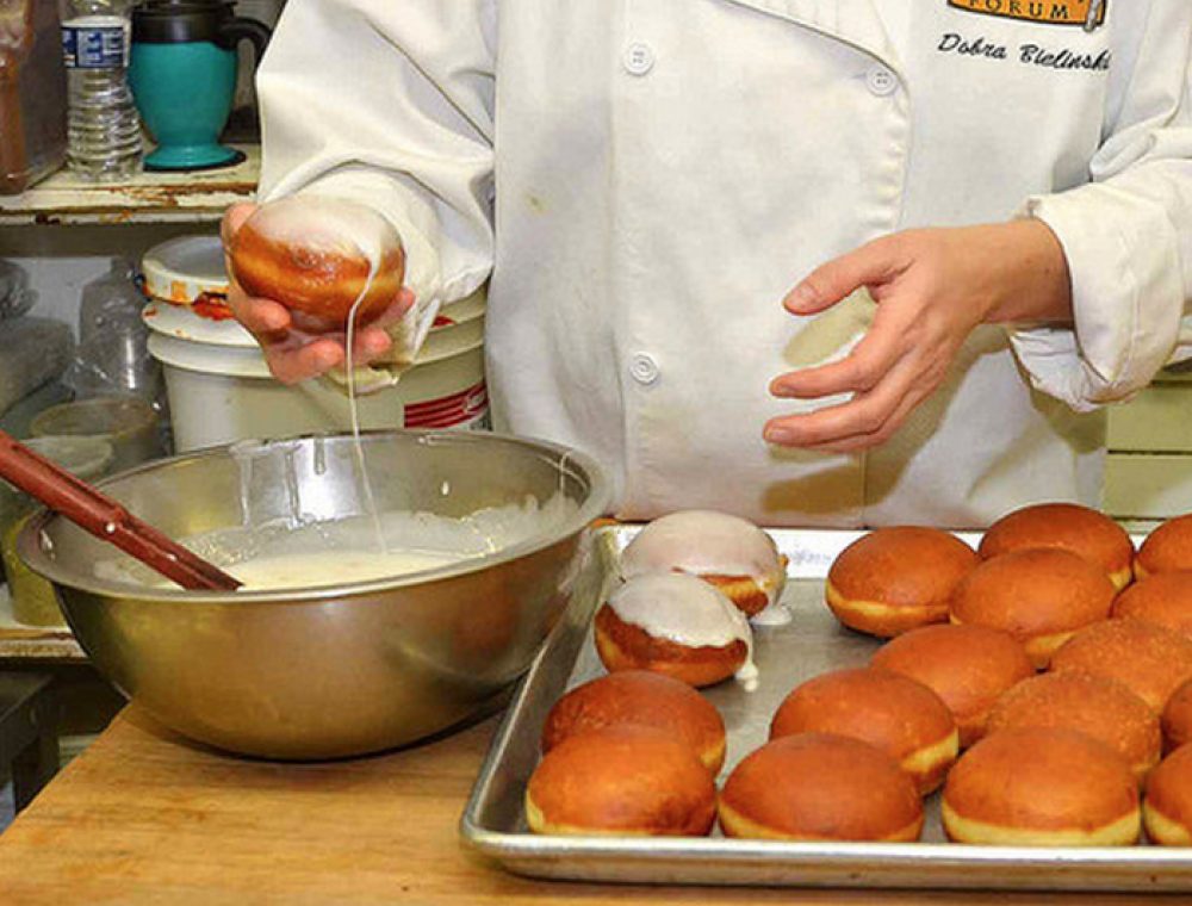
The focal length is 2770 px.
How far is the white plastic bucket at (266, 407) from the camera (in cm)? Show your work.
Endpoints: (165, 393), (486, 393)
Actual size ≈ 25.1 cm
Size in pixels = 486 - 165 = 321 px
Distance from the camera = focal length × actual size / size in pixels = 2770 × 25.1 / 321 = 216.6 cm
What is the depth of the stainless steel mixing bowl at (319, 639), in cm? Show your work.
Endpoints: (18, 543), (606, 506)
Actual size ≈ 28.0 cm
Size in pixels = √((606 - 18)² + (543 - 506)²) = 589 px
Distance from the camera = focal length × actual size / size in pixels = 2770 × 28.0 / 589 = 131.7 cm
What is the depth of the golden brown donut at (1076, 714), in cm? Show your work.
Endpoints: (993, 708), (1161, 756)
Actual size ≈ 8.2 cm
Size in pixels = √((1161 - 993)² + (756 - 708)²) = 175 px
Distance from the camera = focal length × actual size / size in pixels = 2770 × 8.2 / 175 = 129.8 cm
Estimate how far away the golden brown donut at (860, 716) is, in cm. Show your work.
Endpoints: (787, 694), (958, 754)
Actual size ≈ 8.5 cm
Size in pixels = √((958 - 787)² + (754 - 694)²) = 181 px
Distance from the camera = focal length × actual size / size in pixels = 2770 × 8.5 / 181 = 130.1 cm
